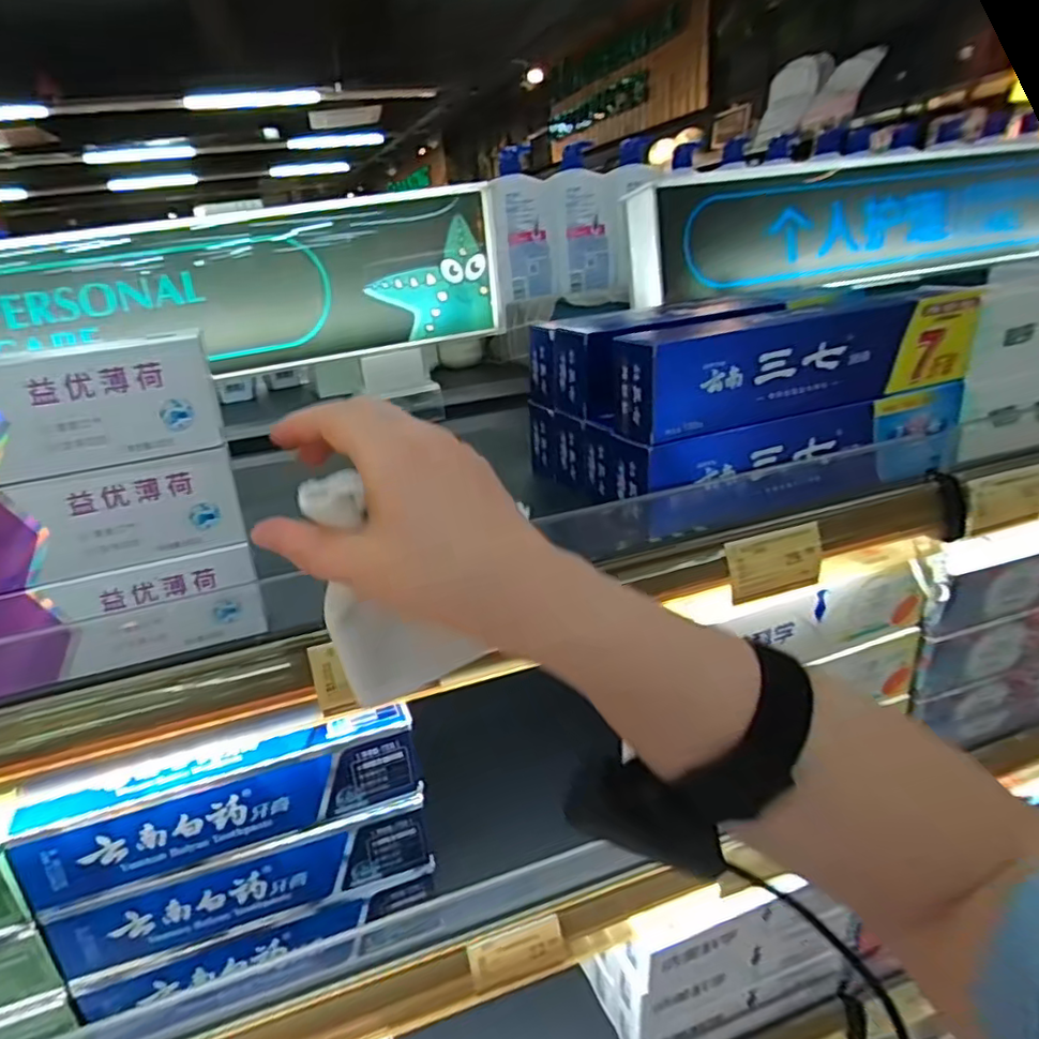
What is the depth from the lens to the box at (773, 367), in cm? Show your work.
Edges: (614, 395), (974, 339)
Actual size parallel to the image plane: about 21.8 cm
Size in the image = sqrt((974 - 614)^2 + (395 - 339)^2) = 364 px
Focal length: about 660 px
Depth = focal length * actual size / size in the image = 660 * 21.8 / 364 = 39.5 cm
